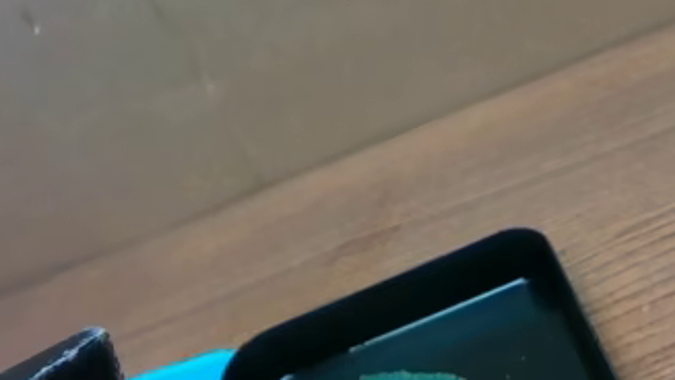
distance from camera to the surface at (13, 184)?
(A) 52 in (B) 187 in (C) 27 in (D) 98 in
(C) 27 in
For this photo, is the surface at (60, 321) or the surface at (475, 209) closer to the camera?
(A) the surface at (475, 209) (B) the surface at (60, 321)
(A) the surface at (475, 209)
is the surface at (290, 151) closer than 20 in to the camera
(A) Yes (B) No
(B) No
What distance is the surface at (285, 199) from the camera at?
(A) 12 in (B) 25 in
(B) 25 in
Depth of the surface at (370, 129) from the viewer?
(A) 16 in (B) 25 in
(B) 25 in
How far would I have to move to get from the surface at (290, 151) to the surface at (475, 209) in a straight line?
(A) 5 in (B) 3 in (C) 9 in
(C) 9 in
